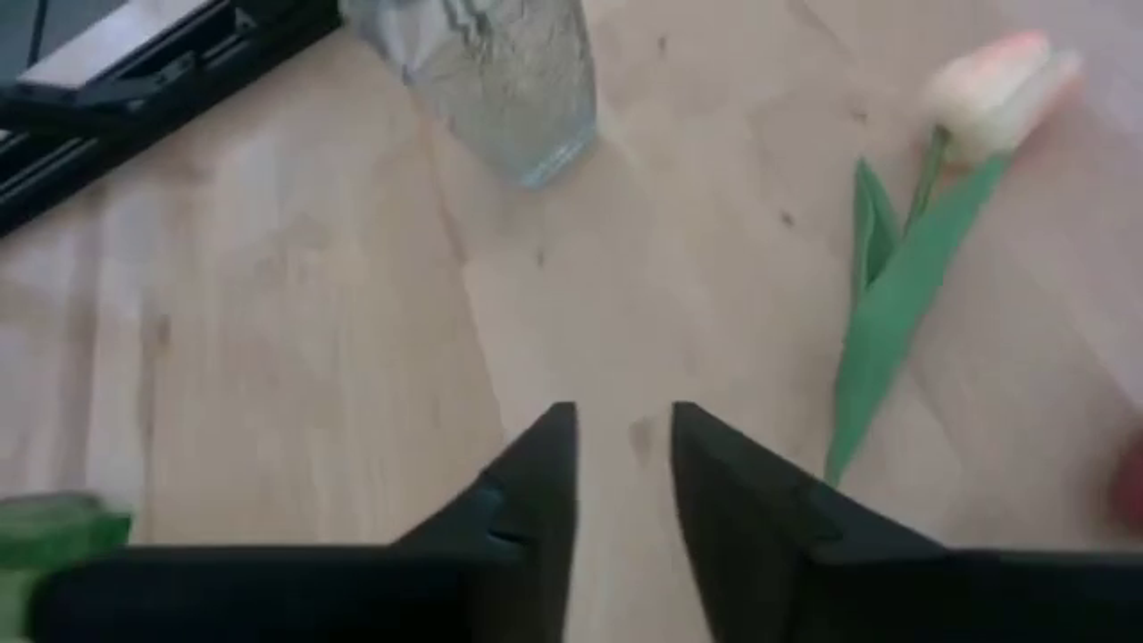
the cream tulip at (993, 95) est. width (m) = 0.033
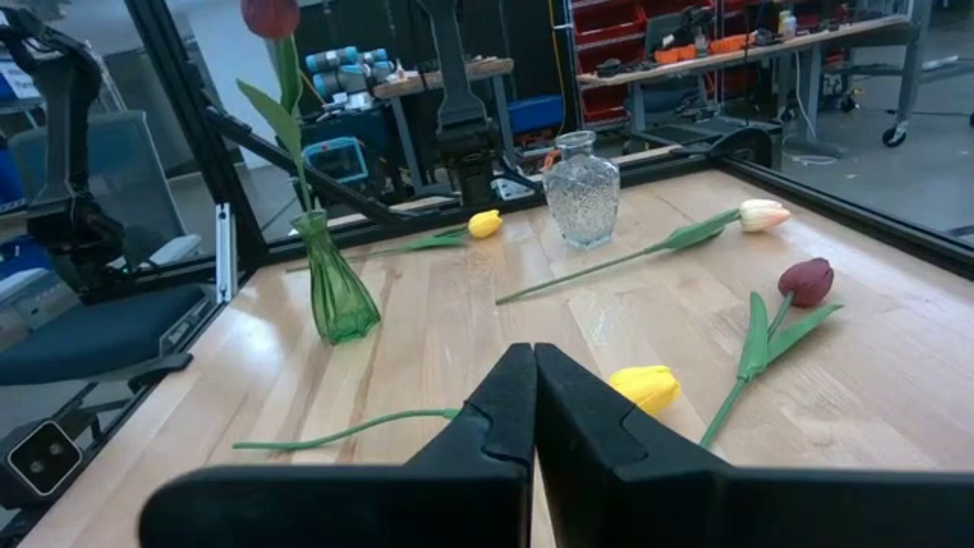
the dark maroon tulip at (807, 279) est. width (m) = 0.040
